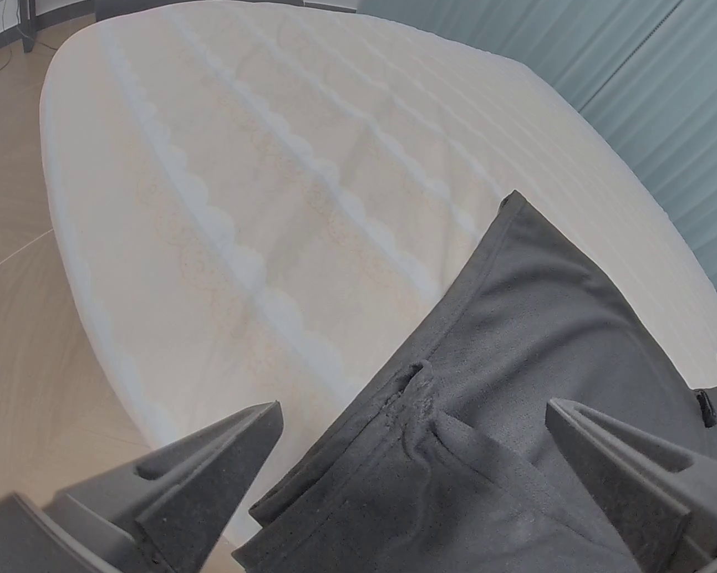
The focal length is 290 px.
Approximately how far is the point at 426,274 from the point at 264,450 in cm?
13.1

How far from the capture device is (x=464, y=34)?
3.861 ft

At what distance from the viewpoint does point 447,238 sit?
19.6 cm

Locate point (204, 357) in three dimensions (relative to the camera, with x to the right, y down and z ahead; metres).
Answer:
(-0.068, 0.031, 0.122)

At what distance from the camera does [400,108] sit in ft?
0.854

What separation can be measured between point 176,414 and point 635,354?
14.20 inches

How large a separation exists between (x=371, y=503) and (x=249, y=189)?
17.0 centimetres

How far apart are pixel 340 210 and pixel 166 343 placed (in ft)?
0.388

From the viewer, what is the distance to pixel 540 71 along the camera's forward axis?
101.3 centimetres

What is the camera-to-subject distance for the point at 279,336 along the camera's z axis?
0.442ft

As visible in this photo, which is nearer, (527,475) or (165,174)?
(527,475)

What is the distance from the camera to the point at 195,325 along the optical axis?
12.6cm

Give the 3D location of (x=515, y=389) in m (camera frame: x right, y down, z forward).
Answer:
(0.089, 0.062, 0.147)

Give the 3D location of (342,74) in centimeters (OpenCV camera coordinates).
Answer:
(-2.5, -22.0, 25.9)

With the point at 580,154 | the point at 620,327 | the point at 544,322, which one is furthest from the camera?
the point at 580,154

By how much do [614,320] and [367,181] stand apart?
26.5cm

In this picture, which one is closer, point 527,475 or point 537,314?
point 527,475

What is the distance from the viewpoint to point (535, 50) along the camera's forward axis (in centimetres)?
96.6

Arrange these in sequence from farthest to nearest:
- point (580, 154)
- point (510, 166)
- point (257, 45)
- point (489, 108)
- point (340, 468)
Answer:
point (580, 154)
point (489, 108)
point (510, 166)
point (257, 45)
point (340, 468)

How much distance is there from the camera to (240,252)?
0.475 ft

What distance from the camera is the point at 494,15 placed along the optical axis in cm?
100.4

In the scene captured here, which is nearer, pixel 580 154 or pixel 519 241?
pixel 519 241

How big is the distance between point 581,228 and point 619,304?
0.370ft
